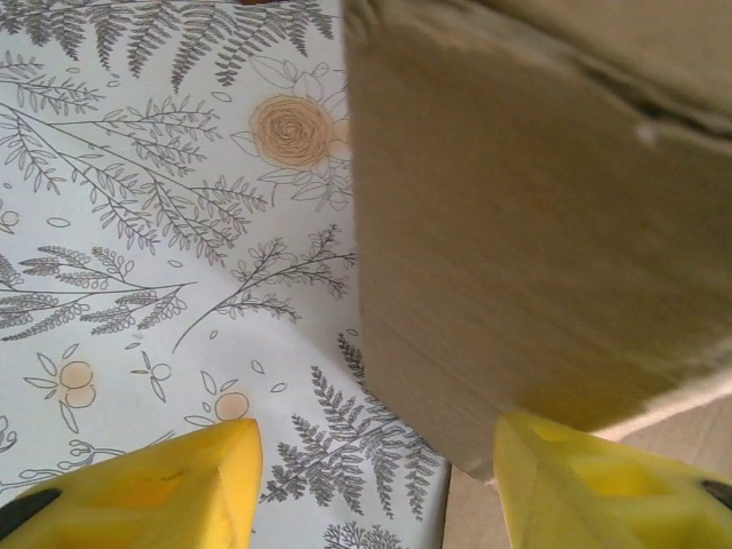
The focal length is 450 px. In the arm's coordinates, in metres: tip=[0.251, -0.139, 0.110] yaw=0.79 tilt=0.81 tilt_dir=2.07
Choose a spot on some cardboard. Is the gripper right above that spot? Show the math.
Cardboard: pixel (694, 437)
Going straight down, the gripper lands at: (309, 430)
Gap right in the image ≈ 0.199 m
Gap up in the image ≈ -0.007 m
Image right, in the arm's axes = (cos(yaw), sin(yaw)) = (cos(0.79), sin(0.79)) = (0.704, 0.710)
Image up, in the arm's axes = (-sin(yaw), cos(yaw)) = (-0.710, 0.704)
Move = gap right * image right + gap up * image up = 0.199 * (0.704, 0.710) + (-0.007) * (-0.710, 0.704) = (0.145, 0.136) m
New position = tip + move = (0.251, -0.139) + (0.145, 0.136) = (0.396, -0.003) m
Distance to move = sqrt(0.145^2 + 0.136^2) = 0.199 m
Lined up (within 0.02 m)? 0.199 >= 0.02, so no
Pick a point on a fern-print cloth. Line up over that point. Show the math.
Fern-print cloth: pixel (178, 260)
Going straight down, the gripper lands at: (309, 430)
Gap right in the image ≈ -0.057 m
Gap up in the image ≈ 0.069 m
Image right, in the arm's axes = (cos(yaw), sin(yaw)) = (cos(0.79), sin(0.79)) = (0.704, 0.710)
Image up, in the arm's axes = (-sin(yaw), cos(yaw)) = (-0.710, 0.704)
Move = gap right * image right + gap up * image up = -0.057 * (0.704, 0.710) + 0.069 * (-0.710, 0.704) = (-0.089, 0.008) m
New position = tip + move = (0.251, -0.139) + (-0.089, 0.008) = (0.162, -0.131) m
Distance to move = sqrt((-0.089)^2 + 0.008^2) = 0.089 m
Already lined up (within 0.02 m)? 0.089 >= 0.02, so no
